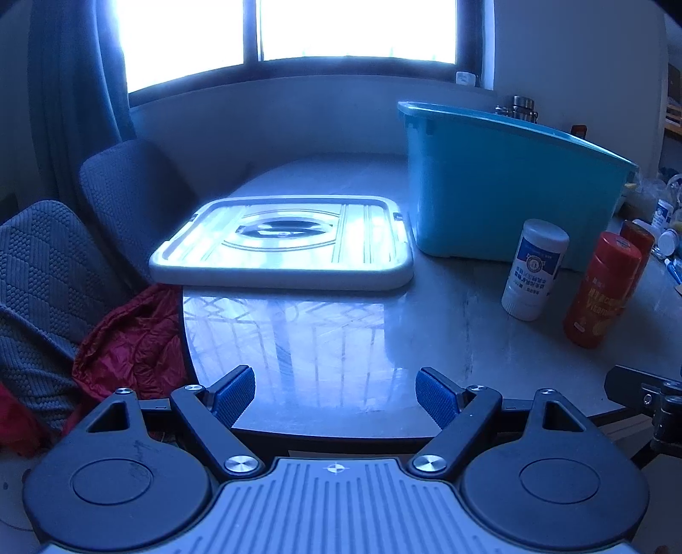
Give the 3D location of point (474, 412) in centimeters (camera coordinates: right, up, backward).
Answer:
(3.9, -3.4, -8.0)

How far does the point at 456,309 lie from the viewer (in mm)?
292

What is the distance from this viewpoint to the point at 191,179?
0.910 meters

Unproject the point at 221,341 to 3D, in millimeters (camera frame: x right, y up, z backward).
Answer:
(-100, -40, -259)

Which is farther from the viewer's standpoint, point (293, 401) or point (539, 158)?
point (539, 158)

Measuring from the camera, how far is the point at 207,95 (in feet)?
2.454

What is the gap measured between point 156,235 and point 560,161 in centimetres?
86.4

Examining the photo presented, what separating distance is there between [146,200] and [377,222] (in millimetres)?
667

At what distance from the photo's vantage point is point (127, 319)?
1.846 feet

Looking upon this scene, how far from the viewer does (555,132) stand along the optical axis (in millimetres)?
390

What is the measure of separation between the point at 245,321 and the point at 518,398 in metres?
0.240

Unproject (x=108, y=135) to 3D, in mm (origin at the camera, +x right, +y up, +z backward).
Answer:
(-673, 468, -665)

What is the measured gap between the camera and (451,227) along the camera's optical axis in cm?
33.9

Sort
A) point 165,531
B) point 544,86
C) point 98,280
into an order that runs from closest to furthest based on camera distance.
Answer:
1. point 165,531
2. point 98,280
3. point 544,86

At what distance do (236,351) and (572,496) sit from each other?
24.7cm

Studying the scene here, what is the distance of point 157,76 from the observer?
811mm

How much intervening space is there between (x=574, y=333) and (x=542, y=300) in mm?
49

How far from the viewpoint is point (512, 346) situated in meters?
0.249

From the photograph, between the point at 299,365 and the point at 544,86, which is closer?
the point at 299,365

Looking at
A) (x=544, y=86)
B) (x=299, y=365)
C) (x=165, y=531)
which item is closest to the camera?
(x=165, y=531)

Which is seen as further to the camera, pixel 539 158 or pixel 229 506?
pixel 539 158

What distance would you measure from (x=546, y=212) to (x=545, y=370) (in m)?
0.192

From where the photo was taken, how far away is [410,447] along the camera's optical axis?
18.4 centimetres
